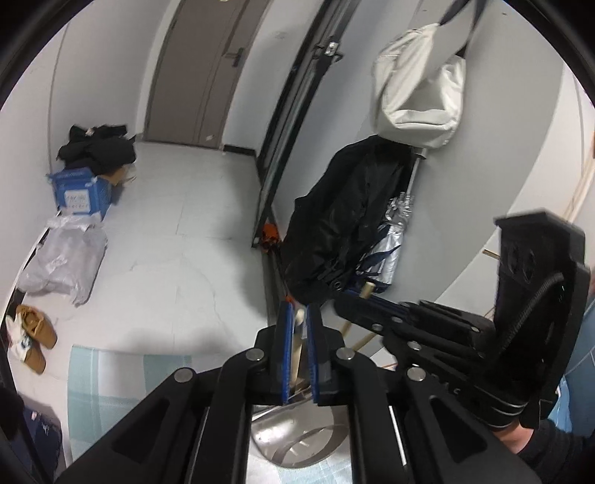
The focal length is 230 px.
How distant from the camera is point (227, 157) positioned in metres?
1.994

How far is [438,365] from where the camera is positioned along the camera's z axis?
0.086 meters

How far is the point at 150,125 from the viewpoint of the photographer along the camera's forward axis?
1679 mm

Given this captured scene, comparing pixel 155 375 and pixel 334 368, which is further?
pixel 155 375

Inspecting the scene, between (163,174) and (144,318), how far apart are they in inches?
46.23

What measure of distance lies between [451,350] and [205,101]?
2400mm

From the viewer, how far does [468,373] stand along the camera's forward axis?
0.268 ft

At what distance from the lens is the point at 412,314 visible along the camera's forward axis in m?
0.156

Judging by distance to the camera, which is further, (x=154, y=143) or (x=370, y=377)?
(x=154, y=143)

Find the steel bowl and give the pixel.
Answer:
(294, 439)

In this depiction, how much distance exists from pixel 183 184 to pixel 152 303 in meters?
0.976

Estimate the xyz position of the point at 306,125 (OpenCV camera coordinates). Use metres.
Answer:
(0.044, -0.616, 0.978)

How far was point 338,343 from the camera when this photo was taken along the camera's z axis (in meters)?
0.086

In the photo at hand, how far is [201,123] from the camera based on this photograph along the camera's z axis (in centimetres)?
185.2

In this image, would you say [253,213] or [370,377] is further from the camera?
[253,213]

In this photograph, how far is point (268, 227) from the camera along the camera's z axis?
3.892 feet

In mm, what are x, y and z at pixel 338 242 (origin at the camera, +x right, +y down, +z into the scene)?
(88, -26, 482)

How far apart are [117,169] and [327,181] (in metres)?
1.078
